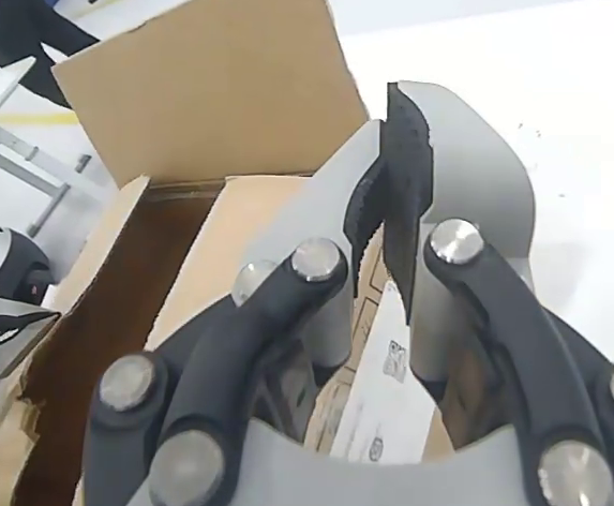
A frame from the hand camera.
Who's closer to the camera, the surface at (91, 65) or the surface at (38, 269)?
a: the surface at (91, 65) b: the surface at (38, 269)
a
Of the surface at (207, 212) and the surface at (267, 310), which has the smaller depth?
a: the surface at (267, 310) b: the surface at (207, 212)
a
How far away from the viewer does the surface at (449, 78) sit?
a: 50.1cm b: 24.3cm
a
